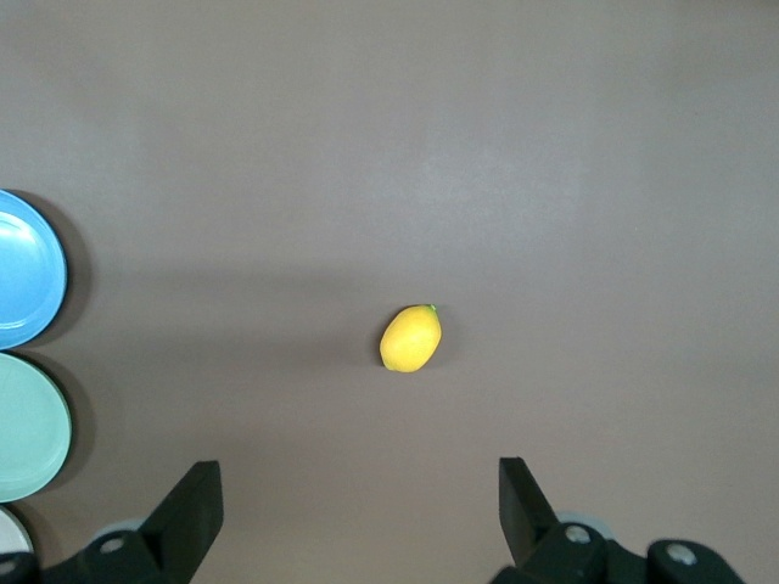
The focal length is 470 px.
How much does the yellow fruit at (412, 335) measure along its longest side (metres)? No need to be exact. Roughly 0.09 metres.
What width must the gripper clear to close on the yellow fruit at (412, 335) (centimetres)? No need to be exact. The yellow fruit at (412, 335): about 6 centimetres.
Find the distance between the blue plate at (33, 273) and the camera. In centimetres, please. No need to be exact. It's about 57 centimetres away.
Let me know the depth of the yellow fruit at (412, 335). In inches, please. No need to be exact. Maybe 21 inches.
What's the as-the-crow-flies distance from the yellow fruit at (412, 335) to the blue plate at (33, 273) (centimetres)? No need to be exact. approx 47 centimetres
